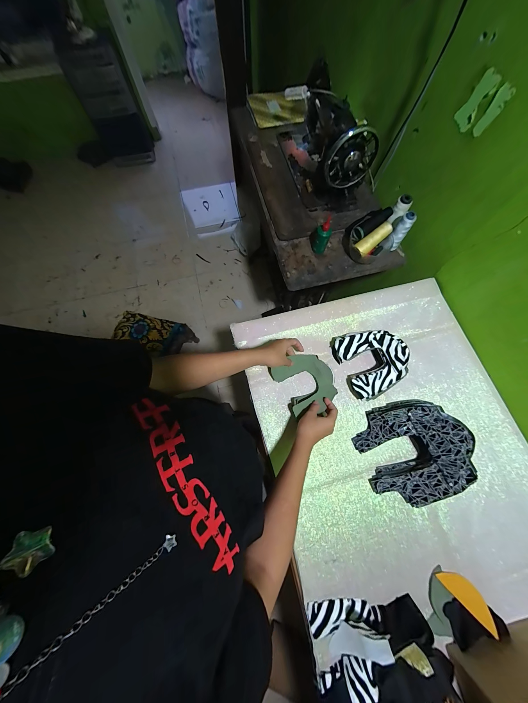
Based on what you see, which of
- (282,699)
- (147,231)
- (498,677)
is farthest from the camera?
(147,231)

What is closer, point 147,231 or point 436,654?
point 436,654

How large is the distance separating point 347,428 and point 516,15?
2.673 ft

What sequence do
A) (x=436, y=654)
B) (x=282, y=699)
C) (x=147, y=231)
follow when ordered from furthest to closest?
(x=147, y=231), (x=282, y=699), (x=436, y=654)

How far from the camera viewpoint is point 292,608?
36.91 inches

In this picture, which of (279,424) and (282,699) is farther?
(282,699)

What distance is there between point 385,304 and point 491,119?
39.9 cm

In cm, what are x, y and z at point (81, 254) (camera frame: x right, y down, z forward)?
(-127.4, -67.6, 156.2)

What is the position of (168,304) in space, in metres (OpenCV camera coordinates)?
(-0.627, -0.306, 1.465)

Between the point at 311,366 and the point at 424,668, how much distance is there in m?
0.572

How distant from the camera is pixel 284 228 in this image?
0.704 meters

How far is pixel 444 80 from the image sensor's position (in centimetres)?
51.4

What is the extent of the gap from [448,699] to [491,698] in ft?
0.264

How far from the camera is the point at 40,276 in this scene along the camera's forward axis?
1494 millimetres

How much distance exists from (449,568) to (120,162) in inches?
112.72

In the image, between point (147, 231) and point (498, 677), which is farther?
point (147, 231)

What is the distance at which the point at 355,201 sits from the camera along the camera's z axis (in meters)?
0.729

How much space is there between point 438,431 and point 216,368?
47.0 cm

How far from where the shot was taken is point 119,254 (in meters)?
1.557

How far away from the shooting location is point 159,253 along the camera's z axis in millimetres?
1610

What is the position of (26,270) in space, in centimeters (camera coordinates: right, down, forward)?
(-160.5, -55.1, 151.0)

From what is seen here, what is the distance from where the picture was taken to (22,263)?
1.517 metres

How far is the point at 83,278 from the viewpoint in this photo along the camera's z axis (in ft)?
4.912
